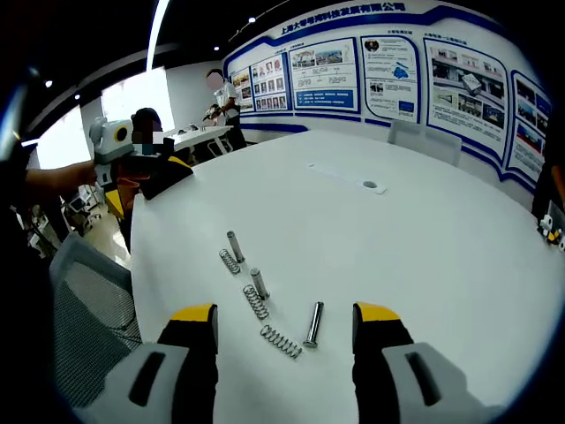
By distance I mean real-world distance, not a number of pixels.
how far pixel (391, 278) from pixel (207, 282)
Roughly 27.9 centimetres in a straight line.
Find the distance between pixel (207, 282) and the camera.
Its depth is about 26.0 centimetres.
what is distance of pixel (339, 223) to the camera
I'd say 35.0 centimetres.
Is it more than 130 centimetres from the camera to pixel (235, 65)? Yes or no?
yes
